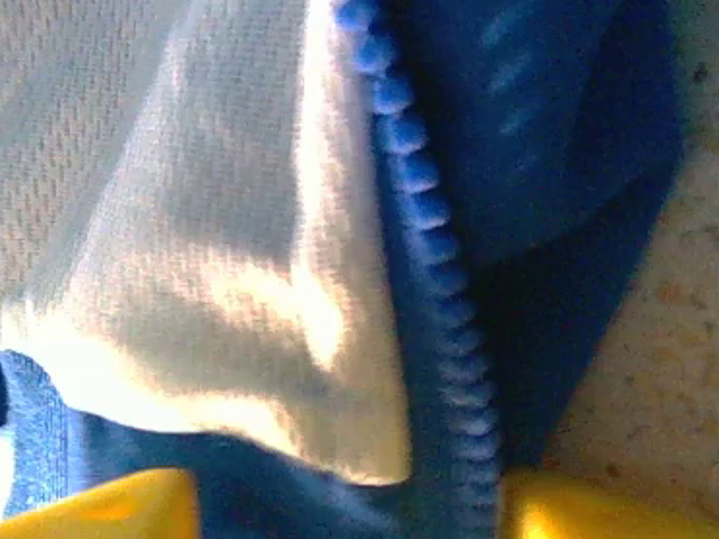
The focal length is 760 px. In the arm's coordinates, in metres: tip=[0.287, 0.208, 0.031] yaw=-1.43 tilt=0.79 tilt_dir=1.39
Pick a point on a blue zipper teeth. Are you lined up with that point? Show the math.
Blue zipper teeth: at (376, 101)
Where the gripper would land if it went straight down: (358, 496)
Error right in the picture ≈ 0.007 m
Error up in the picture ≈ 0.050 m
Picture right, in the arm's axes = (cos(yaw), sin(yaw)) = (cos(-1.43), sin(-1.43)) = (0.140, -0.990)
Picture up, in the arm's axes = (-sin(yaw), cos(yaw)) = (0.990, 0.140)
Move = error right × picture right + error up × picture up = 0.007 × (0.140, -0.990) + 0.050 × (0.990, 0.140) = (0.050, 0.000) m
Goal = tip + move = (0.287, 0.208) + (0.050, 0.000) = (0.337, 0.208) m
Length of the move = √(0.050² + 0.000²) = 0.050 m
Lined up (within 0.02 m)? 0.050 ≥ 0.02, so no
